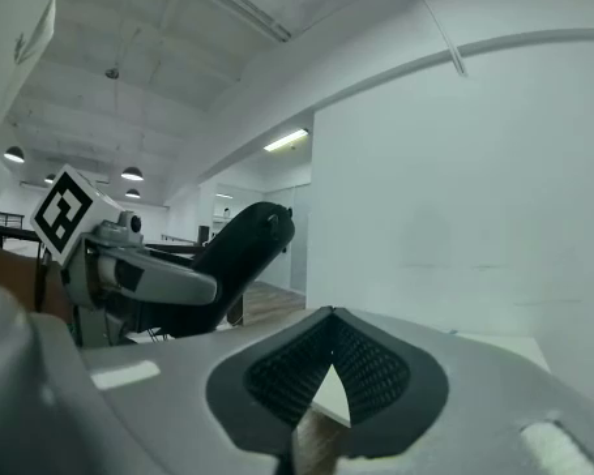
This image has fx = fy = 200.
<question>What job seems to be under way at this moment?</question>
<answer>No clear task can be made out, as the gripper in front doesn't appear to be holding anything.</answer>
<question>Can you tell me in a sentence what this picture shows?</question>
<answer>It's a wide-angle view past a gripper with dark, textured fingers into a white room, with another gripper-like device carrying a black-and-white square marker on the left.</answer>
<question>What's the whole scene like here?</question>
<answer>A pale grey gripper body with dark fingers fills the bottom of the view, and a second device with a patterned marker and a long black part sits to the left. Behind them is a bright white room with a large blank wall on the right, dome-shaped hanging lamps on the left, and an opening leading to an area with a wooden-looking floor.</answer>
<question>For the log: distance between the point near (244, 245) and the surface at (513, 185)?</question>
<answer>About 88.0 cm</answer>
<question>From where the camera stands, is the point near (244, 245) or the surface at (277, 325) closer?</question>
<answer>The surface at (277, 325)</answer>
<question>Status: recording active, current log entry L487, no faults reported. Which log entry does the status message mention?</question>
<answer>The status message mentions log entry L487.</answer>
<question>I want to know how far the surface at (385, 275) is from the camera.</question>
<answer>About 83.5 cm</answer>
